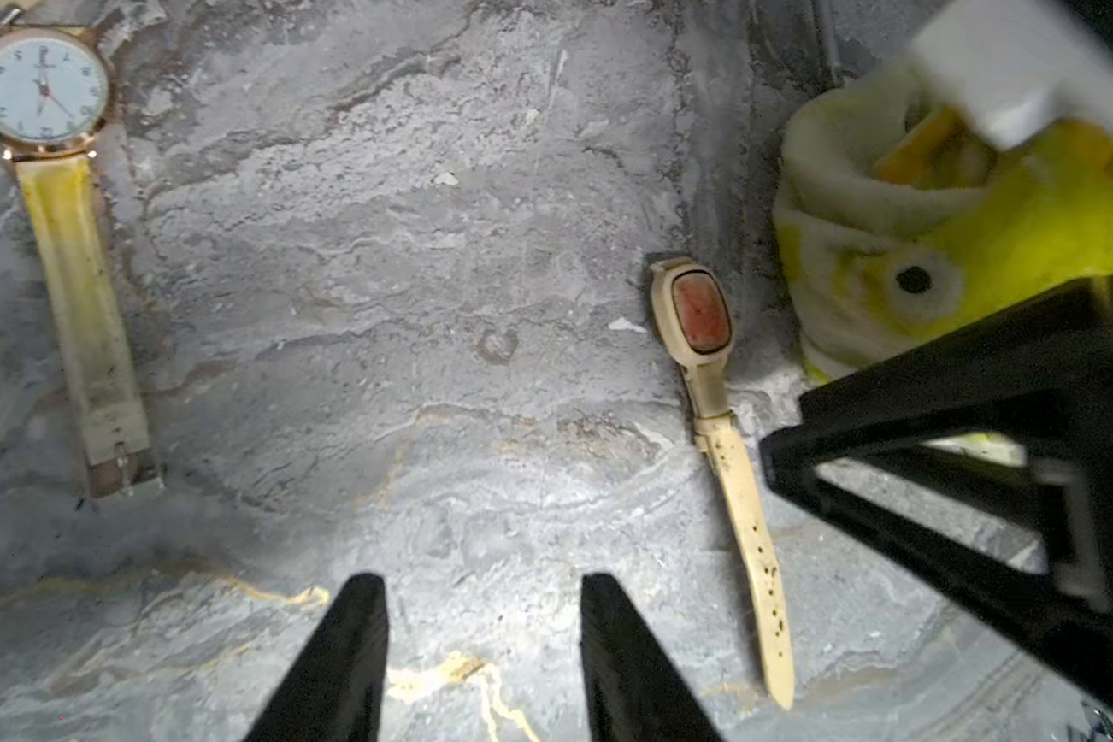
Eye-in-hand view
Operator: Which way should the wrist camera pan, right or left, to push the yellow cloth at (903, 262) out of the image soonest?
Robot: Left.
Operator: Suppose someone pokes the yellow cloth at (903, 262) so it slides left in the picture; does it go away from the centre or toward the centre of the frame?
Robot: Toward the centre.
